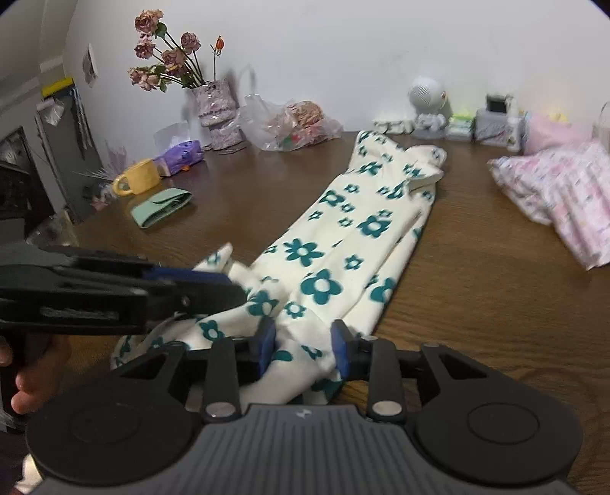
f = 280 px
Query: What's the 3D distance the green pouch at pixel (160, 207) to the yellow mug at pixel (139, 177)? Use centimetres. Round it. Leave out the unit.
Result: 34
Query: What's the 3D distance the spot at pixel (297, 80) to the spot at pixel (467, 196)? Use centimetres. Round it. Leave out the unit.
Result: 61
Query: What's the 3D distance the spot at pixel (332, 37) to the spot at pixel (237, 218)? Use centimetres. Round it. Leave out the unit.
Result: 55
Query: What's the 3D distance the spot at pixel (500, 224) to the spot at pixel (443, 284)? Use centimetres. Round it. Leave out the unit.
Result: 11
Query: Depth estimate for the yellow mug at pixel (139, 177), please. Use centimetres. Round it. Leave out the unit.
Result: 66
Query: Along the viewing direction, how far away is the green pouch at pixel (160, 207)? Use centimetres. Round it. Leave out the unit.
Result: 43
